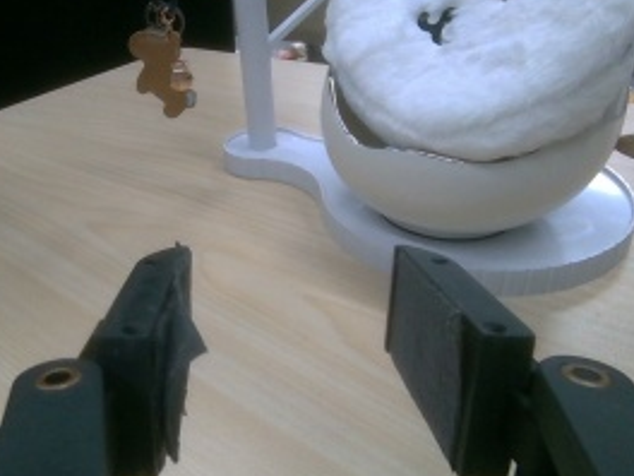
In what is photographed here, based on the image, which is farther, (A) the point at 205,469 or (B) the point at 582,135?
(B) the point at 582,135

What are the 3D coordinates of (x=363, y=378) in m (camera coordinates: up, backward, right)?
(-0.057, -0.214, 0.018)

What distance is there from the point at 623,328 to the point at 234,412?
0.167 m

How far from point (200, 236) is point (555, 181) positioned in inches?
7.21

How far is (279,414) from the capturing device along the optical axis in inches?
7.84

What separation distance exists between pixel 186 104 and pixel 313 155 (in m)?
0.091

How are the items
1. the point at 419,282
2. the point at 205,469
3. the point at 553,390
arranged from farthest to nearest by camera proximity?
the point at 205,469 > the point at 419,282 > the point at 553,390

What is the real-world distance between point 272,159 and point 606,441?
309mm

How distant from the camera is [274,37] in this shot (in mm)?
339

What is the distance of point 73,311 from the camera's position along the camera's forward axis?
24.9 centimetres

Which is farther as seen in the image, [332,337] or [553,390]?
[332,337]

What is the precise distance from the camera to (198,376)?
0.215m

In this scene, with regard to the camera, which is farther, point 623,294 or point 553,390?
point 623,294

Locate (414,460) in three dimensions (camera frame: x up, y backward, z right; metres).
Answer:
(-0.077, -0.184, 0.033)

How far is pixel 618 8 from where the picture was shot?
190mm

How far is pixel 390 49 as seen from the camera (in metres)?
0.236

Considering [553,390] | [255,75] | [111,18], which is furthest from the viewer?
[111,18]

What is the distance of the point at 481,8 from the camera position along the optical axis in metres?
0.225

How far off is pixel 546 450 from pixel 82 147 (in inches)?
16.97

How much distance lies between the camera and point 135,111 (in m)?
0.484

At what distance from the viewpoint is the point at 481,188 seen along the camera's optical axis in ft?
0.737

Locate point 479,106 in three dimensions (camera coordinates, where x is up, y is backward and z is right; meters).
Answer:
(0.048, -0.204, 0.059)

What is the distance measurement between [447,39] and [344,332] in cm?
13.1
